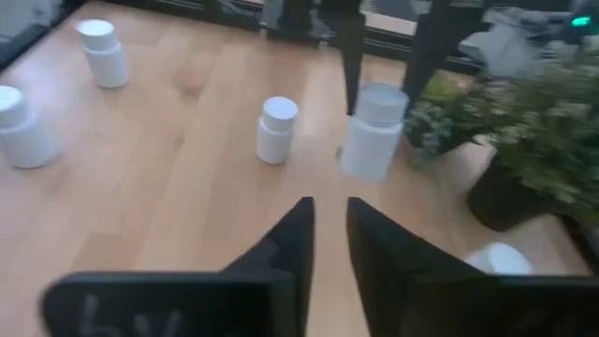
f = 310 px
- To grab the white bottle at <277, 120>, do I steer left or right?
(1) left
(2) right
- 1
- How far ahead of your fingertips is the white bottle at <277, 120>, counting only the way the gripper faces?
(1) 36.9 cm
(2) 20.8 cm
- 2
